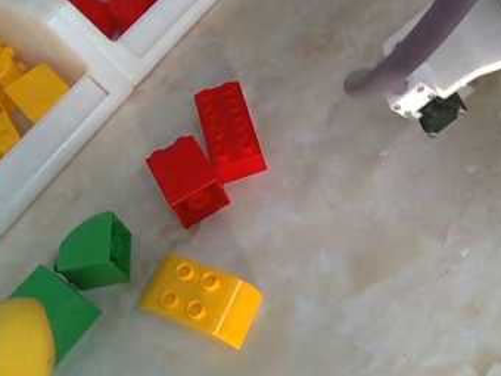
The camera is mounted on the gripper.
**Question:** With a gradient filter shading the lower part of the frame, which of the yellow lego at (209, 301) or the red lego at (226, 118) receives heavier shading?
**Answer:** the yellow lego

**Question:** If a printer prints this photo starting from its bottom edge, which of the red lego at (226, 118) or the yellow lego at (209, 301) gets printed first?
**Answer:** the yellow lego

